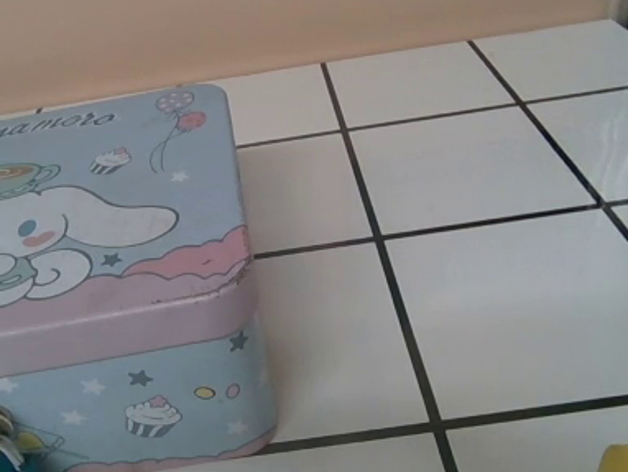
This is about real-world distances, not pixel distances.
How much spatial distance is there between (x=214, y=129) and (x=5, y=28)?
11.73 inches

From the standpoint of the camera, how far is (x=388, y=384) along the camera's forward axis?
22.9 centimetres

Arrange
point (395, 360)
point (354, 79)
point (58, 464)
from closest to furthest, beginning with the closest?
1. point (58, 464)
2. point (395, 360)
3. point (354, 79)

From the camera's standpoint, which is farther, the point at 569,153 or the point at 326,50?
the point at 326,50

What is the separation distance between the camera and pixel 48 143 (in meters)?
0.236

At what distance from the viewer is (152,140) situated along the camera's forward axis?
0.231 m

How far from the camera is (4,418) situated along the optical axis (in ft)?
0.590

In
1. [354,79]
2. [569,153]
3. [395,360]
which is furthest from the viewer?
[354,79]

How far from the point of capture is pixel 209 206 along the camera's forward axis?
0.196 m

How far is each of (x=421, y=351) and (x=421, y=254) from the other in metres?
0.055

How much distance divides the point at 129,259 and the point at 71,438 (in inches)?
2.38

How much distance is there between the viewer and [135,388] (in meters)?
0.183

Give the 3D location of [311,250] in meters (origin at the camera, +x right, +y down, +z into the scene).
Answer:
(-0.002, 0.007, 0.291)

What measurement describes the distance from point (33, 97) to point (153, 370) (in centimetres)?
35.8

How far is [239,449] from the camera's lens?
20.9cm

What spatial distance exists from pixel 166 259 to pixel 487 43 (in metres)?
0.337

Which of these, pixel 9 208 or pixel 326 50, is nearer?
pixel 9 208

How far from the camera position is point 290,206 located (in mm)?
320

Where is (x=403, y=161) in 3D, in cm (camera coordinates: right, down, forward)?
(4.5, -3.8, 34.0)

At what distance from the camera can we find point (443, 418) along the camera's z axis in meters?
0.216

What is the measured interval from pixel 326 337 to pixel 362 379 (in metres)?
0.024

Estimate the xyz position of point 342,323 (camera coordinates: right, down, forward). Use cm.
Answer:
(1.1, 3.4, 25.5)

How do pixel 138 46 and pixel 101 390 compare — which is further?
pixel 138 46
